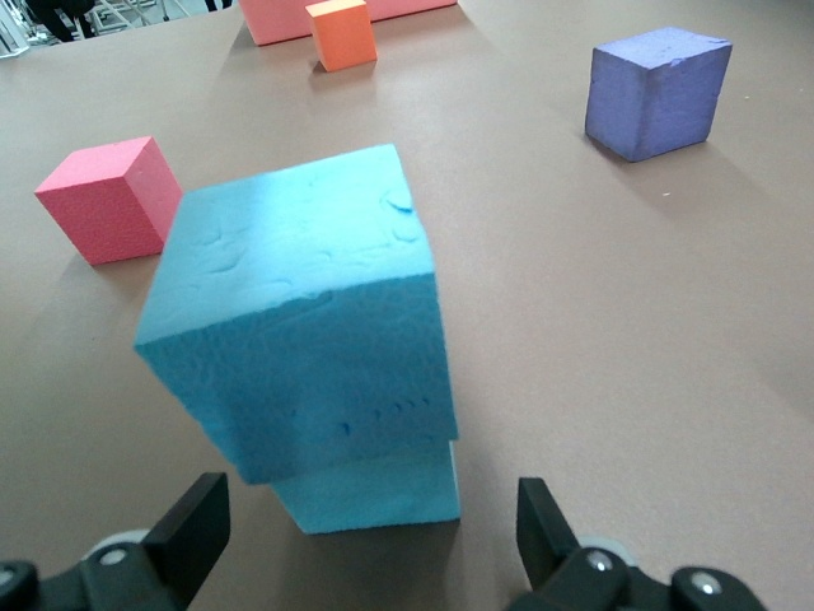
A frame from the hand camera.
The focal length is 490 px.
the move, not forward, that aims the claw at the blue block at column 293, row 330? Answer in centimetres.
Left 1.4 cm and up 6.2 cm.
Guess how far the blue block at column 293, row 330 is from the lens. Answer in centimetres.
Approx. 10.4 cm.
